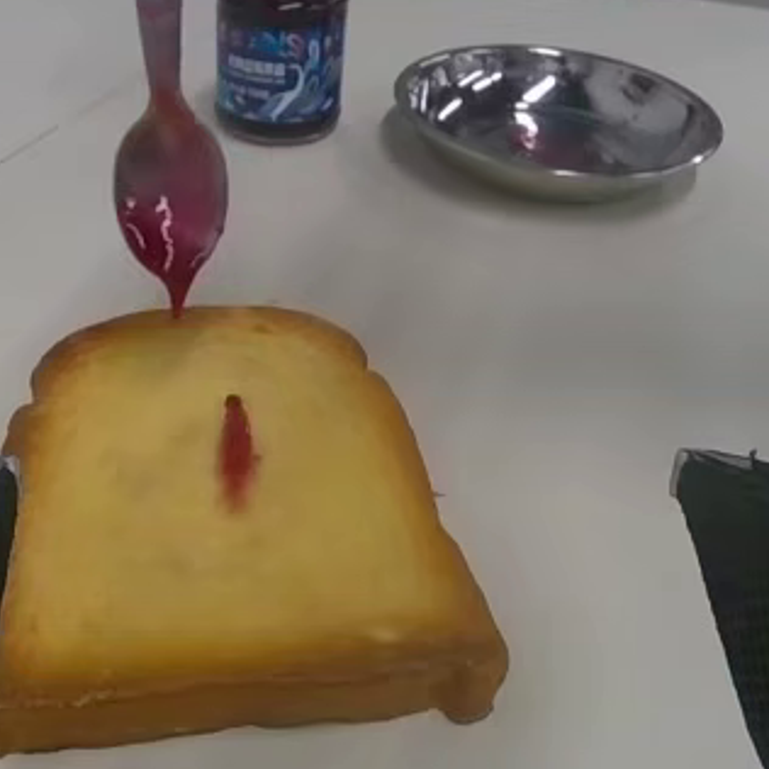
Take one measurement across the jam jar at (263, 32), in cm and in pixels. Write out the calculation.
Physical size: about 5.3 cm
Edges: (216, 31), (343, 34)
Apparent size = sqrt((343 - 216)^2 + (34 - 31)^2) = 127 px
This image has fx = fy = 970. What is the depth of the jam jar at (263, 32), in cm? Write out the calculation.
Distance = focal length * physical size / apparent size = 970 * 5.3 / 127 = 40.5 cm
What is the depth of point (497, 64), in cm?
45.9
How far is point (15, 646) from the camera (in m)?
0.194
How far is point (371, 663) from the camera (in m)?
0.197
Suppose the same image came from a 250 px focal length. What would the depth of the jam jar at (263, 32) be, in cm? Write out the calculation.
Distance = focal length * physical size / apparent size = 250 * 5.3 / 127 = 10.4 cm
